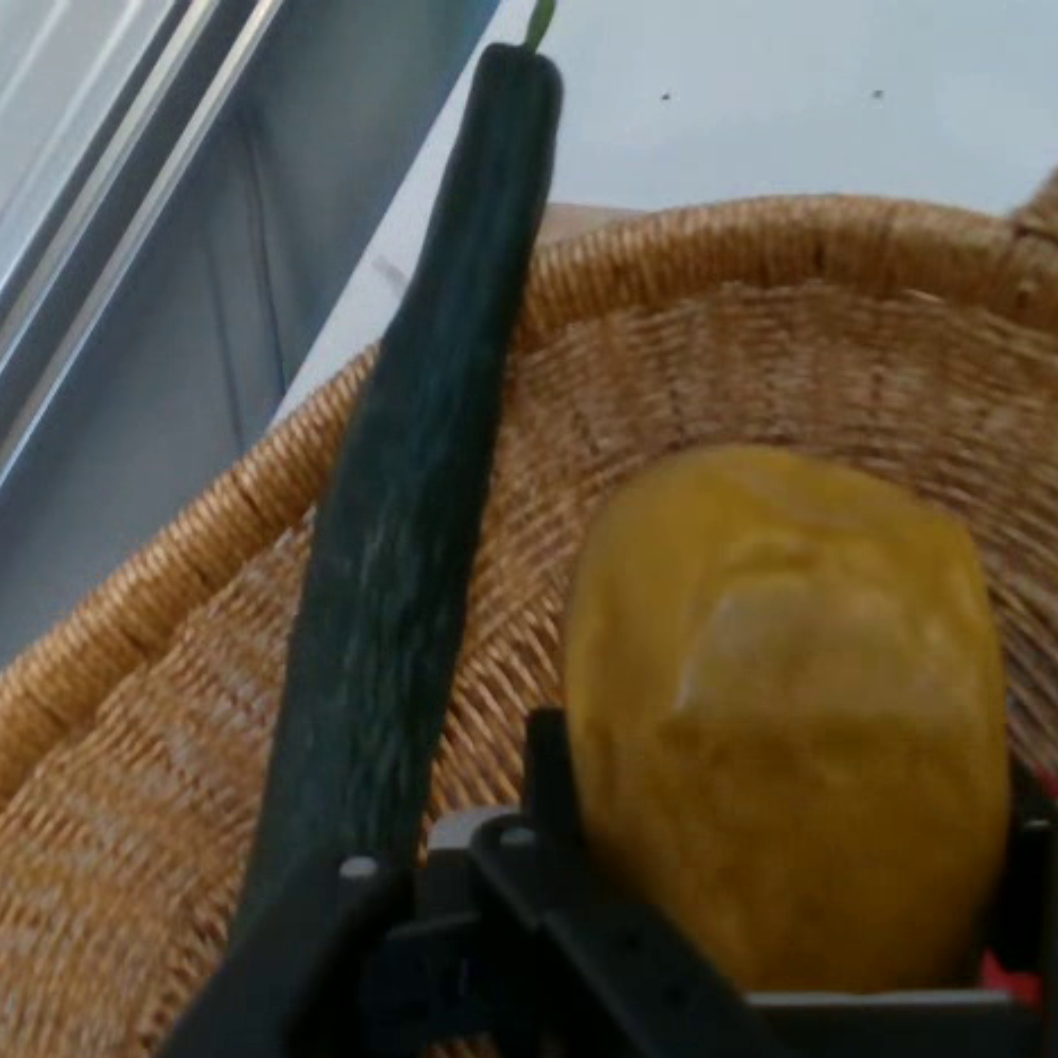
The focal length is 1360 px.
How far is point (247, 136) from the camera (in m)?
0.625
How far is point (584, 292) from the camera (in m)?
0.295
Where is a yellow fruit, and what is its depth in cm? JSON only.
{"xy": [787, 695], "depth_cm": 13.4}
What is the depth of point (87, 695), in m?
0.310
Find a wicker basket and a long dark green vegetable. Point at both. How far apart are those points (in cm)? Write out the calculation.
Wicker basket: at (25, 916), depth ≈ 33.2 cm
Long dark green vegetable: at (396, 532), depth ≈ 27.1 cm
Offset in the image plane ≈ 13.1 cm
Depth offset = 33.2 − 27.1 = 6.1 cm
Straight-line distance = √(offset in the image plane² + depth offset²) = √(13.1² + 6.1²) = 14.5 cm
